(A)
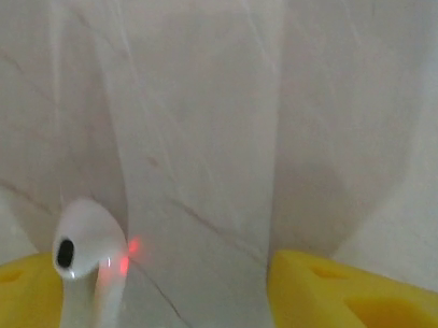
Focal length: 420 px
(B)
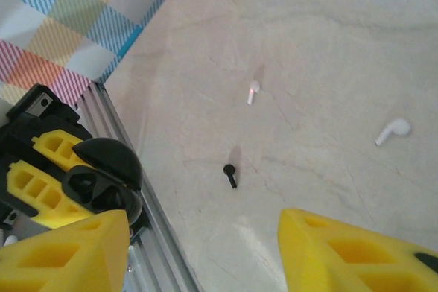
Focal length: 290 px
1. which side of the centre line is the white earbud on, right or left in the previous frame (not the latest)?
left
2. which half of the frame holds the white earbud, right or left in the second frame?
right
